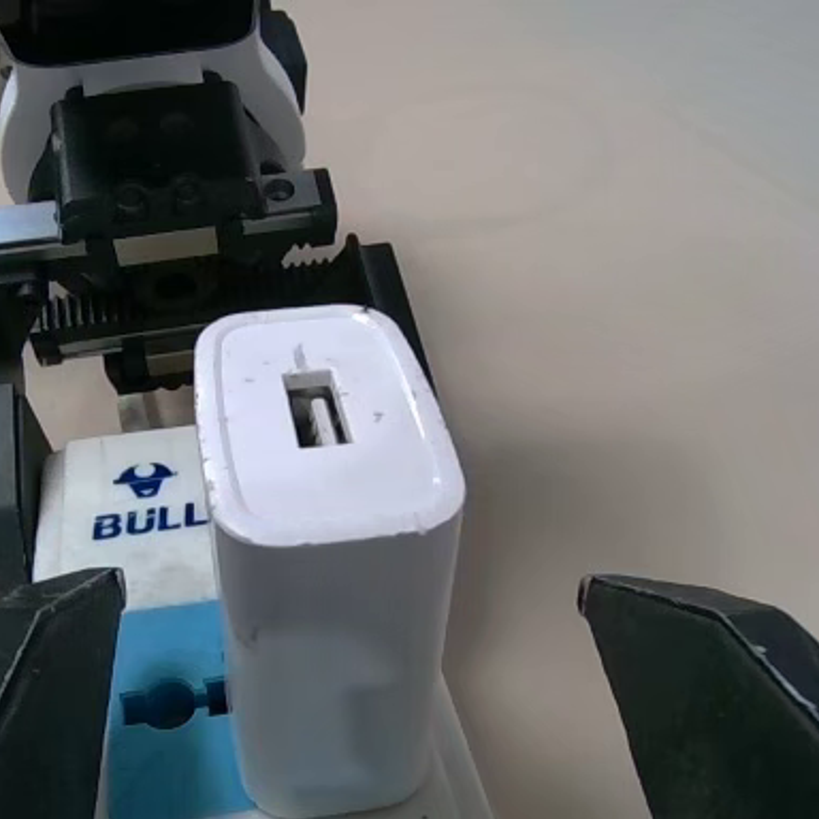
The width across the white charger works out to twenty-four millimetres.
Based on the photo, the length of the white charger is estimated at sixty-four millimetres.
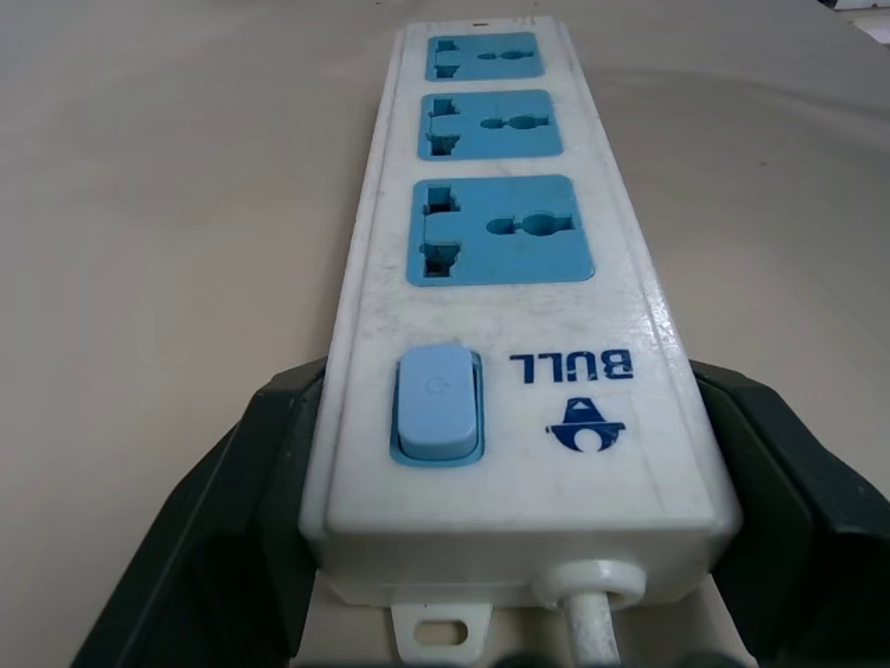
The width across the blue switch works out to eleven millimetres.
